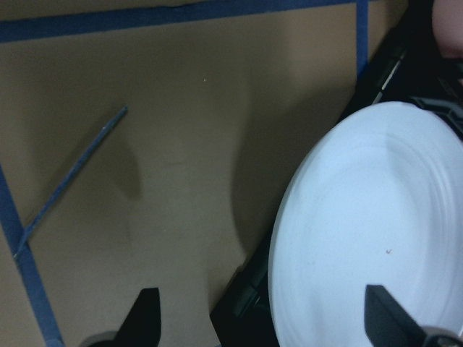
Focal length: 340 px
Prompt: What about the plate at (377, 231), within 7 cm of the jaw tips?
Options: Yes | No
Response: No

